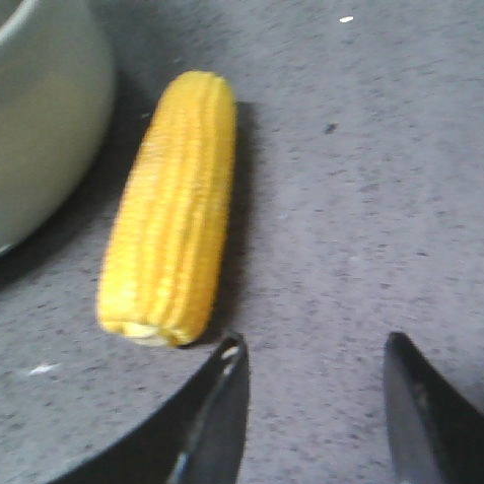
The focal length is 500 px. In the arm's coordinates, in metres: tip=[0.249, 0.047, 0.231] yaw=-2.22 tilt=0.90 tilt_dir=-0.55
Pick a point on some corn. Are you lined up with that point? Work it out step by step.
Corn: at (157, 284)
Spot straight below the gripper: (354, 442)
Offset right in the image ≈ -0.078 m
Offset up in the image ≈ 0.060 m
Image right, in the arm's axes = (cos(yaw), sin(yaw)) = (cos(-2.22), sin(-2.22)) = (-0.605, -0.797)
Image up, in the arm's axes = (-sin(yaw), cos(yaw)) = (0.797, -0.605)
Move = offset right × image right + offset up × image up = -0.078 × (-0.605, -0.797) + 0.060 × (0.797, -0.605) = (0.095, 0.026) m
New position = tip + move = (0.249, 0.047) + (0.095, 0.026) = (0.344, 0.073) m
Distance to move = √(0.095² + 0.026²) = 0.098 m
Lined up (within 0.02 m)? 0.098 ≥ 0.02, so no
